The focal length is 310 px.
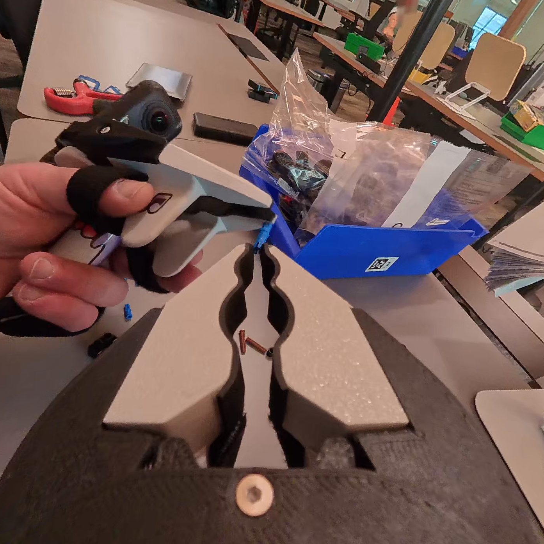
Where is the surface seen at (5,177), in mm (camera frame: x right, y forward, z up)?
(-137, 156, 48)

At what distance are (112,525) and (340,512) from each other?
3.4 cm

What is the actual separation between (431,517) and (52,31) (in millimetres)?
1003

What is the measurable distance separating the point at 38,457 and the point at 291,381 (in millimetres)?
51

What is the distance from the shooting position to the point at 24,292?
0.519 ft

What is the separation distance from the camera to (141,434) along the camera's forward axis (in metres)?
0.060

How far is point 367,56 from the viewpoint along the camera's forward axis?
8.334 feet

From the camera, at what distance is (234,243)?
41.1 centimetres

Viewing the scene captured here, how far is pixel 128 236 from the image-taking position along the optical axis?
0.523 ft

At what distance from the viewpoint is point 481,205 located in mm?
381

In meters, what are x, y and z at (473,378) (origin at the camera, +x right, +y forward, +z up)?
(0.244, 0.394, -0.131)

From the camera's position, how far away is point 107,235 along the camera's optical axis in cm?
18.9

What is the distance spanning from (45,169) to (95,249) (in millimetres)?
49

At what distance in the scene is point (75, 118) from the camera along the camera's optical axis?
485 mm

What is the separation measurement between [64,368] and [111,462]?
0.762 feet

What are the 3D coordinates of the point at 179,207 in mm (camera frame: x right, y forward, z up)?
(-49, 161, 33)

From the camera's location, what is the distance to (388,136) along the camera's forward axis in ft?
1.544
